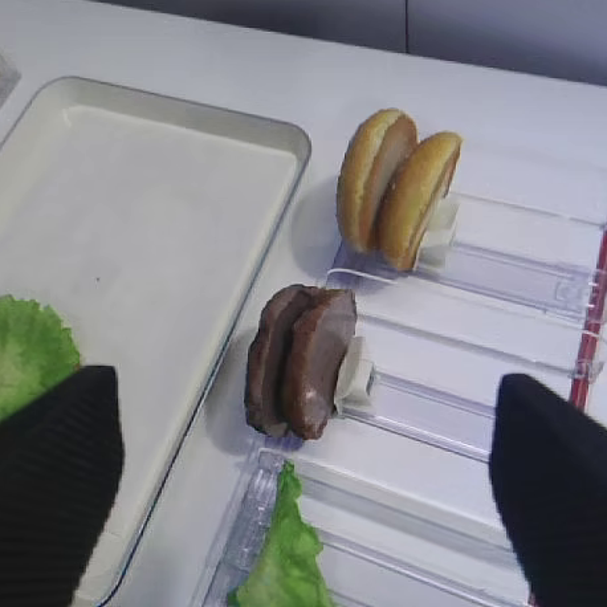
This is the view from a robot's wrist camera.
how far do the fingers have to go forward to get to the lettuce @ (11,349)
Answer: Roughly 29.3 cm
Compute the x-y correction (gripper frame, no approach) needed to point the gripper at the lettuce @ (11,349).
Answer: Left: 20.8 cm and down: 14.8 cm
